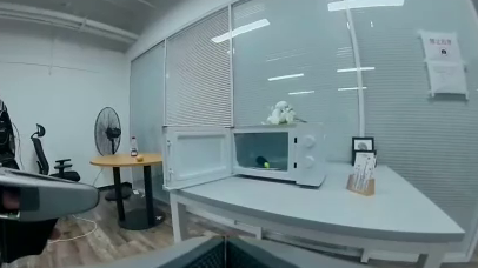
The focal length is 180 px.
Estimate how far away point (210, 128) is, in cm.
78.2
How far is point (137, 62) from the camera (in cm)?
269.9
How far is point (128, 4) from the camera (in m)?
2.266
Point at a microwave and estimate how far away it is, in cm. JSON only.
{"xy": [280, 152], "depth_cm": 101.6}
